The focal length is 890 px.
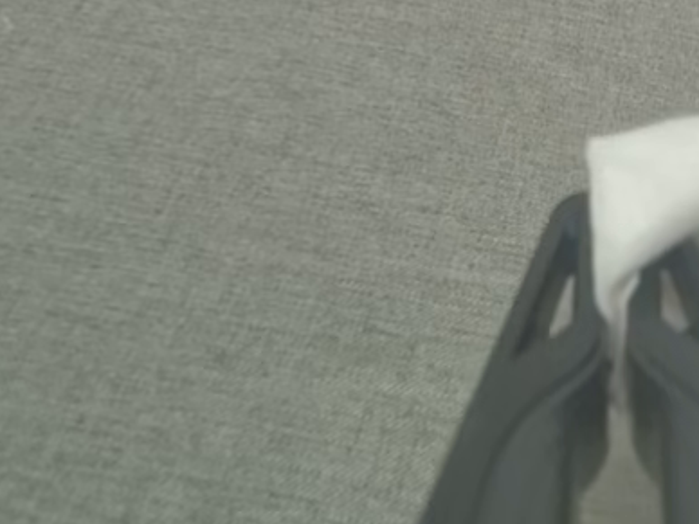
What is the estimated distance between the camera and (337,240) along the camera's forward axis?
19.9 cm

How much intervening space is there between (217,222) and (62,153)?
0.128ft

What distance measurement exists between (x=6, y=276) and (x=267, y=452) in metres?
0.065

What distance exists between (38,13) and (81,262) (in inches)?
3.08

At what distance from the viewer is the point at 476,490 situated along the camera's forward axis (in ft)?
0.229

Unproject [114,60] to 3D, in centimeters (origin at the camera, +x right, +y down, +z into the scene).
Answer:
(-5.3, -4.9, 23.4)

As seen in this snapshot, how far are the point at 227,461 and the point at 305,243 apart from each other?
0.152ft

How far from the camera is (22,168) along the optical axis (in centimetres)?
21.8

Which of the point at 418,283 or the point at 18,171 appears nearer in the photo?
the point at 418,283

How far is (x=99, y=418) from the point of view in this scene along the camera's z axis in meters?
0.185

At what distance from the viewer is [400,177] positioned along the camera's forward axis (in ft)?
0.679

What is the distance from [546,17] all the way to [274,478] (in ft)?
0.443

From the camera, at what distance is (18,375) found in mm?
191

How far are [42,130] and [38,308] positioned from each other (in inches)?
1.82

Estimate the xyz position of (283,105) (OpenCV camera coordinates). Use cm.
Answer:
(-1.5, -3.7, 22.2)

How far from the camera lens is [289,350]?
0.187 meters

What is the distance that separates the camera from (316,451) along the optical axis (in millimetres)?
176

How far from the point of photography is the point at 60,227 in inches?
8.21

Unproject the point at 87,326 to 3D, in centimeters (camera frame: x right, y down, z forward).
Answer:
(-4.7, 1.1, 19.5)
